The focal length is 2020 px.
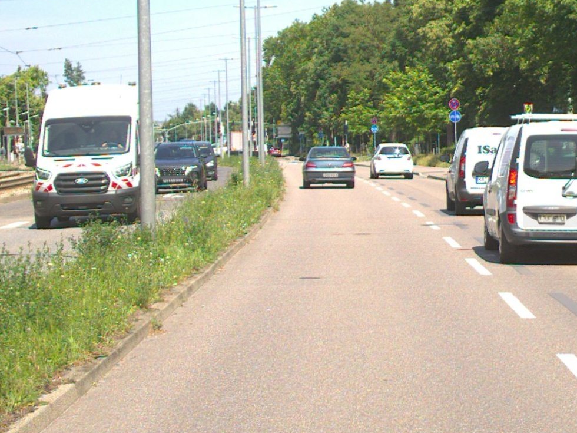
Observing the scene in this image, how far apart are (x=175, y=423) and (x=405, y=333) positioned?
517 cm

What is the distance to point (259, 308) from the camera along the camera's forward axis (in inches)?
728

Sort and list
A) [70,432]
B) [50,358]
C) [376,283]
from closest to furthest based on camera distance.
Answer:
[70,432], [50,358], [376,283]

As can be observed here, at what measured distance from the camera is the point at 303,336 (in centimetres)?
1582

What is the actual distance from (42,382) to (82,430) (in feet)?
1.64

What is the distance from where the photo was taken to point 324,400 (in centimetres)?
1198

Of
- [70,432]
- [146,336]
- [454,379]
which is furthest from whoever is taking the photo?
[146,336]

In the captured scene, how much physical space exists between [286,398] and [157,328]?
3522 mm

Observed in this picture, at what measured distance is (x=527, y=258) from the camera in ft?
79.5

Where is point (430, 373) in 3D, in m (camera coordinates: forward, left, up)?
(13.27, -0.93, -1.02)

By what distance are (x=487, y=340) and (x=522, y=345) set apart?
459mm

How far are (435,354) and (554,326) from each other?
2.36m

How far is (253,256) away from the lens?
26.7m

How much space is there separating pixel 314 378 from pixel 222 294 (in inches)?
281

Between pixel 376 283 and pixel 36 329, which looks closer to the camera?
pixel 36 329

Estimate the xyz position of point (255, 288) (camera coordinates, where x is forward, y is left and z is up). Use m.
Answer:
(21.06, 0.34, -0.74)

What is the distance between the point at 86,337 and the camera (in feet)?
43.6

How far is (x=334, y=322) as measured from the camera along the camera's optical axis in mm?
16989

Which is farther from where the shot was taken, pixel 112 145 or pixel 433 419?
pixel 112 145

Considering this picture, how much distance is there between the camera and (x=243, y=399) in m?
12.1

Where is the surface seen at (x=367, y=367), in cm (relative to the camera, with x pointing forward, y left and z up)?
(1366, -54, -102)

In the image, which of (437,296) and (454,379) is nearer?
(454,379)

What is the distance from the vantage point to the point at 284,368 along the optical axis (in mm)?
13677
